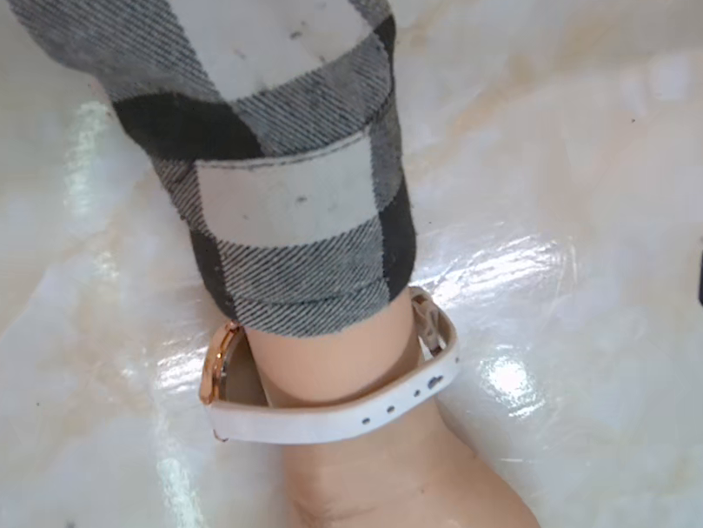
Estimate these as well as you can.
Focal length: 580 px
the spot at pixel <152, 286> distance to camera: 0.168 meters.
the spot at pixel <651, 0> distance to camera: 0.173 meters.
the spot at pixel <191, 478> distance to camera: 0.193 meters.
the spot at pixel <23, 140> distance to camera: 0.146 meters.
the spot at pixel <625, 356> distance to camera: 0.216 meters.
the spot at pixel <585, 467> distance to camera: 0.230 meters.
